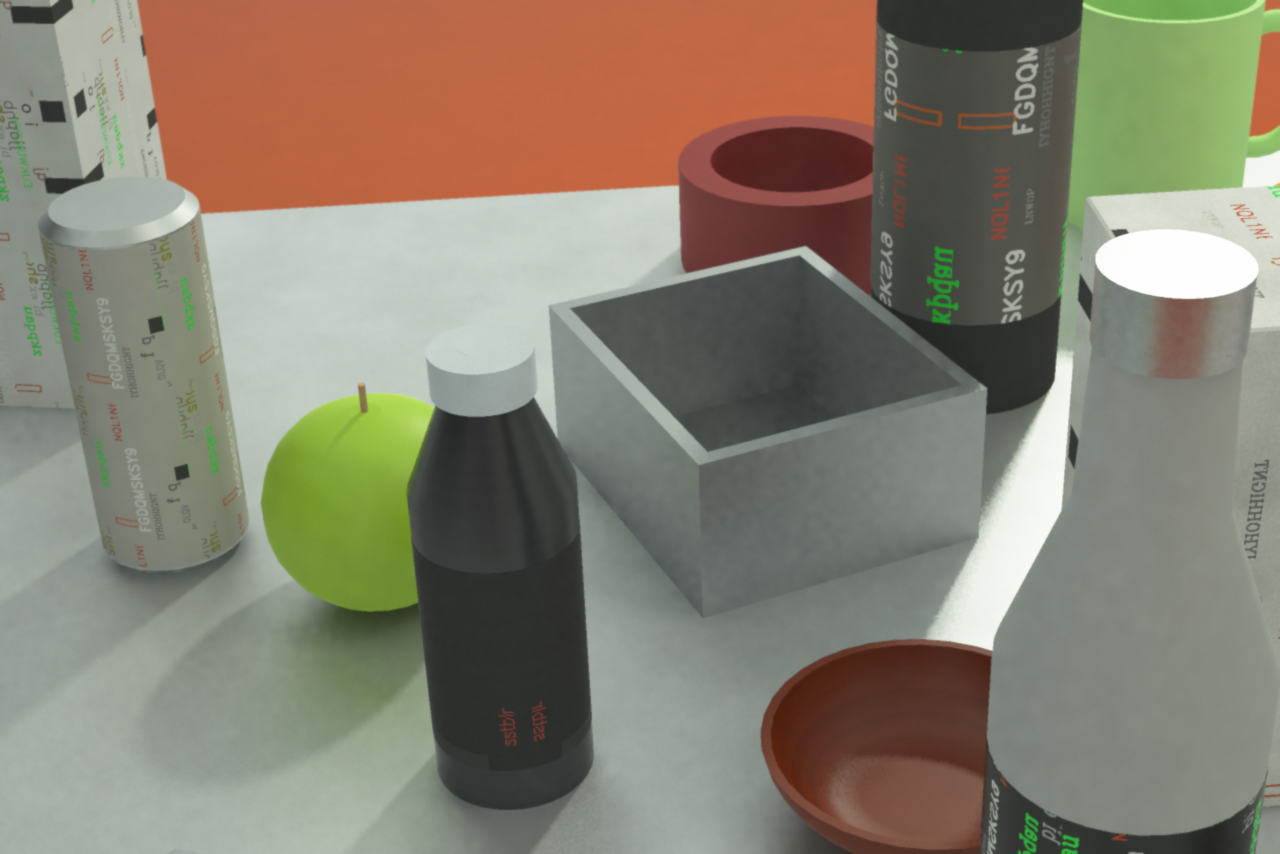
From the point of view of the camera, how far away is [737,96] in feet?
9.379

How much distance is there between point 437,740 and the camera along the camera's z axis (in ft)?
1.999

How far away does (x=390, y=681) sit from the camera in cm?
66.3

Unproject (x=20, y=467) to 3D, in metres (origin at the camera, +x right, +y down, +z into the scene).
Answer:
(-0.242, 0.016, 0.792)

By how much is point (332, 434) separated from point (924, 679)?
208 millimetres

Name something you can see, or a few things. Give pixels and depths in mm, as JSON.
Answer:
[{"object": "bottle", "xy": [499, 578], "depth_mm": 564}]

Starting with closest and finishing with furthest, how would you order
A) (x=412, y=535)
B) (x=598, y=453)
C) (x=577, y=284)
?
1. (x=412, y=535)
2. (x=598, y=453)
3. (x=577, y=284)

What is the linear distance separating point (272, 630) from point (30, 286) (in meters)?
0.205

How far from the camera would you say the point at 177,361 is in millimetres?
682

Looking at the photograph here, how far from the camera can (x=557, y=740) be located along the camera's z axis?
23.56 inches

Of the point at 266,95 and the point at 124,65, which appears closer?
the point at 124,65

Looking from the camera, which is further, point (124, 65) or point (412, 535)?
point (124, 65)

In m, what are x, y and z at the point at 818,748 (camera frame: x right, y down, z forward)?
(0.054, 0.097, 0.611)

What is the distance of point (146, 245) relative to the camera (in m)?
0.658

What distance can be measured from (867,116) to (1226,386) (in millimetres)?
2433

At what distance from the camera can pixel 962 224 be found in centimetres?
75.9

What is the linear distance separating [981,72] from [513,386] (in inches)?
10.50

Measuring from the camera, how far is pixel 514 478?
0.555 meters
